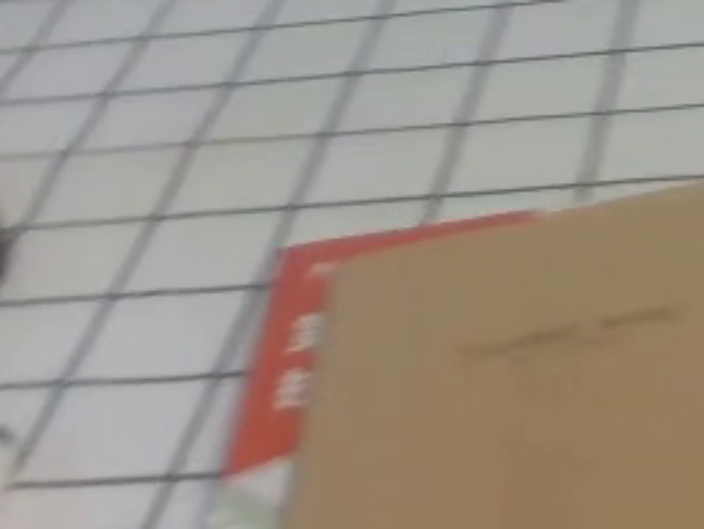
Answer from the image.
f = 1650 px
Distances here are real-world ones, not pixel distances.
distance from the spot at pixel (217, 61) to the spot at pixel (669, 448) is roughly 0.307 m
The z-distance from the camera to the spot at pixel (217, 61) is 0.624 m.
The segment joining the spot at pixel (102, 297) and the spot at pixel (302, 204) has a length of 0.069 m.
The distance between the camera and the spot at pixel (34, 237) comes out to 0.558 m.
